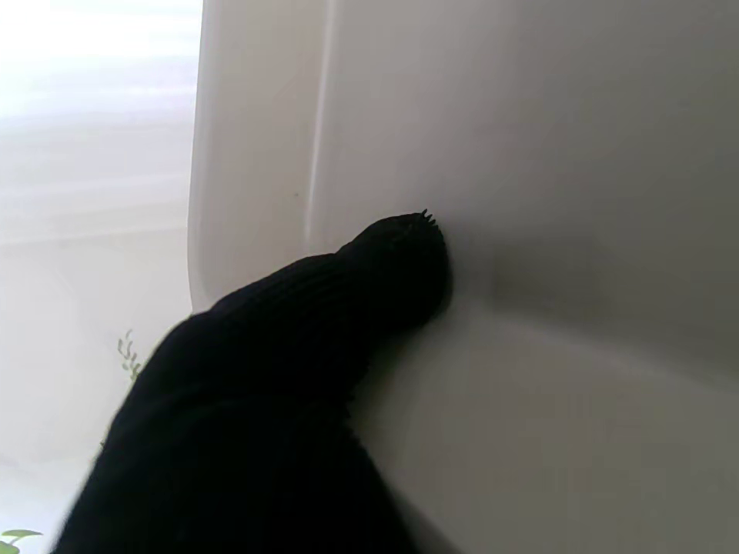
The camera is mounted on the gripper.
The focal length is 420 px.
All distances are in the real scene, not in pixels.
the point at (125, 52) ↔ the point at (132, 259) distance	13cm
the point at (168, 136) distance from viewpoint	28cm
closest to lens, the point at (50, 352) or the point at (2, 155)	The point at (2, 155)
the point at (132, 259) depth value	28cm
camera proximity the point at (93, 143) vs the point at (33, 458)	The point at (93, 143)
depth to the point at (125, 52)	27cm
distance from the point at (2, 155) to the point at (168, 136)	9cm
